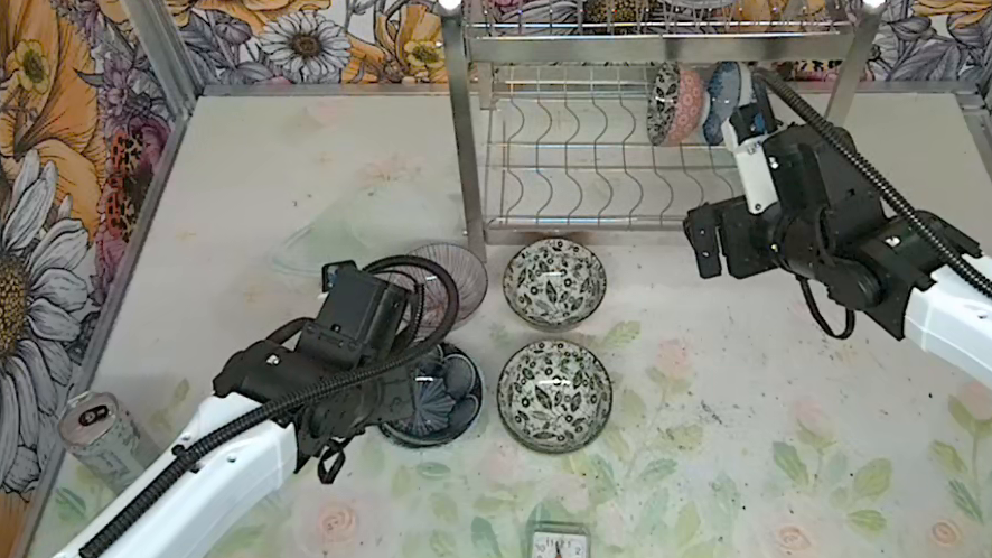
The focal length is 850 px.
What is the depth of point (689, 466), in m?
0.89
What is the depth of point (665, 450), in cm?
89.7
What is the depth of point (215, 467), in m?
0.51
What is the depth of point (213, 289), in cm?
101.2
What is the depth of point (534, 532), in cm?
82.6
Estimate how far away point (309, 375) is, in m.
0.58
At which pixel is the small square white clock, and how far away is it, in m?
(560, 549), 0.813 m
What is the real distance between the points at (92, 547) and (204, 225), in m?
0.65
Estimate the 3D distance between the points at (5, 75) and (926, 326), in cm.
87.4
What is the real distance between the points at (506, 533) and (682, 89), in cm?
54.7
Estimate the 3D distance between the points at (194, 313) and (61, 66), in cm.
31.4
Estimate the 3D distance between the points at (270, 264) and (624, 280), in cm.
42.9
